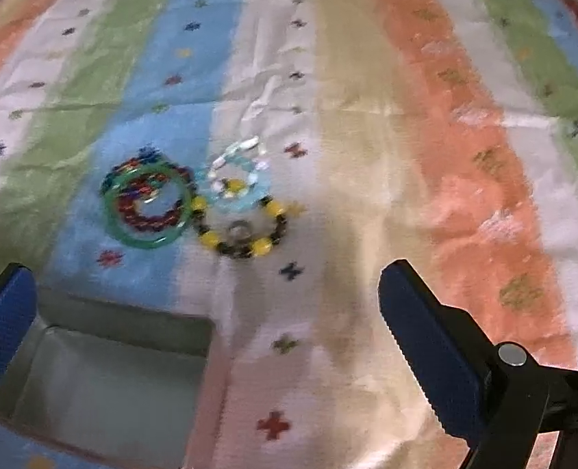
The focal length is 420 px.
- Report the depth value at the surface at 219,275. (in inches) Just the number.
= 12.3
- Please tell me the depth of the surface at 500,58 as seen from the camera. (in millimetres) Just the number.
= 479
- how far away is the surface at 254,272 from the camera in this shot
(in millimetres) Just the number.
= 315
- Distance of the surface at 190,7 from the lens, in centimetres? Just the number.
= 52.8
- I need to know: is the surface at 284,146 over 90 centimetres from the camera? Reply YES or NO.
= NO
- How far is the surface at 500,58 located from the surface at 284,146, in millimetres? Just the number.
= 341
